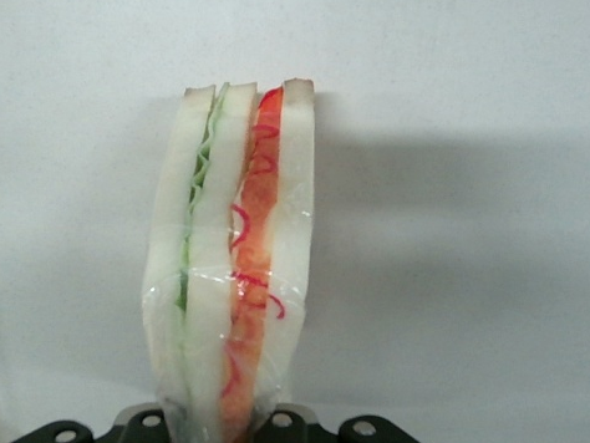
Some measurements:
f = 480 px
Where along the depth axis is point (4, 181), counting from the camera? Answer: About 21.5 cm.
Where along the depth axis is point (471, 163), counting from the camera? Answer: About 21.0 cm.
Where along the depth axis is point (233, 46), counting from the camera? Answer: About 19.7 cm.
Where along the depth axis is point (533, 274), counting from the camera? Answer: About 22.5 cm.
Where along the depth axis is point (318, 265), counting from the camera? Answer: About 22.5 cm.
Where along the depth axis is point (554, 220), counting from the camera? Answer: About 21.7 cm.
